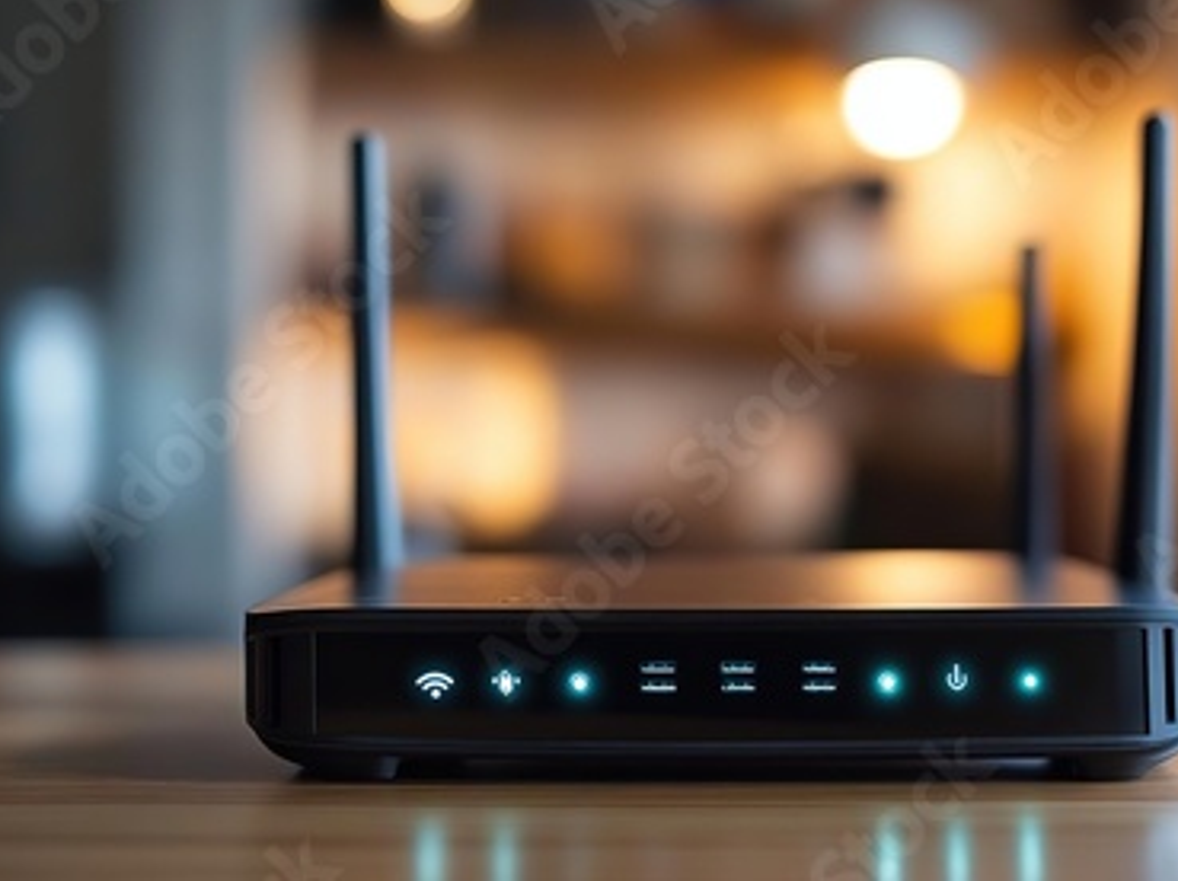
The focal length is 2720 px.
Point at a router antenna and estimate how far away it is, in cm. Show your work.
Position in the image: (1147, 391)
Endpoints: (1141, 595), (1160, 116)
Apparent size = √((1160 - 1141)² + (595 - 116)²) = 479 px
Actual size ≈ 13.8 cm
Distance = focal length × actual size / apparent size = 2720 × 13.8 / 479 = 78.4 cm
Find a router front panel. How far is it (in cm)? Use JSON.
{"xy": [739, 681], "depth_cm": 64.4}
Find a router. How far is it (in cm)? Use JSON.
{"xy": [755, 614], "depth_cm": 64.5}
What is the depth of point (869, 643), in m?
0.643
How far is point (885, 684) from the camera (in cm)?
64.3
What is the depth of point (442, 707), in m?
0.647
